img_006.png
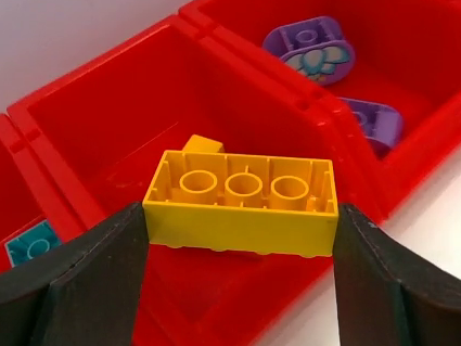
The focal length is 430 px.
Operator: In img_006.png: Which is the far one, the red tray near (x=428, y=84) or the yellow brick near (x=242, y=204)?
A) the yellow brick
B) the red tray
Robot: B
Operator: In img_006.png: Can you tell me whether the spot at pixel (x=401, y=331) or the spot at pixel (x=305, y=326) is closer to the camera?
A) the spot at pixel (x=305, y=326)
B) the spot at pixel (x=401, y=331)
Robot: B
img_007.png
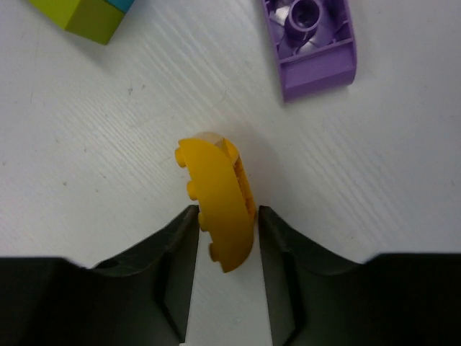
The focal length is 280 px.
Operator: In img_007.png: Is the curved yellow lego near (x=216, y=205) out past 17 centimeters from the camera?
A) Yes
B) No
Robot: B
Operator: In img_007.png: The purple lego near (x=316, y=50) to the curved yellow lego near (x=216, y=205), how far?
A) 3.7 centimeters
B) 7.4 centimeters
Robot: B
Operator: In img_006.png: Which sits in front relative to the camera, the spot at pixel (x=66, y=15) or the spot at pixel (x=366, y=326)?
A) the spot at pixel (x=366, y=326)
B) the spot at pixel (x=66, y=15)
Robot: A
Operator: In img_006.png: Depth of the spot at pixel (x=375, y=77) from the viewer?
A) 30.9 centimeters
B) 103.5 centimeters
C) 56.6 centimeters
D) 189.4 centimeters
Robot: A
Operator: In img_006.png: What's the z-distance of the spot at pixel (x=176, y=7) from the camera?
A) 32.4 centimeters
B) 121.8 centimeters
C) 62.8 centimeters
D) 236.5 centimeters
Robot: A
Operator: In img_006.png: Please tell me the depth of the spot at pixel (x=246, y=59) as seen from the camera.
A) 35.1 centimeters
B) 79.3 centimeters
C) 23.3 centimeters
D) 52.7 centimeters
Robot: C
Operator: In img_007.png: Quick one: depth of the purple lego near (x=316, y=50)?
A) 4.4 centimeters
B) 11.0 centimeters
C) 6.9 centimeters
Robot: B
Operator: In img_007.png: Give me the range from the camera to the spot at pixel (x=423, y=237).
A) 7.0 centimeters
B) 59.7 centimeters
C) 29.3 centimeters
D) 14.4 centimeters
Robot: D
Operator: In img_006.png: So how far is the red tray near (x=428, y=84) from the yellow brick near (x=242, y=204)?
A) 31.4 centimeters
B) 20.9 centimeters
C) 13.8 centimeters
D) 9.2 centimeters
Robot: B
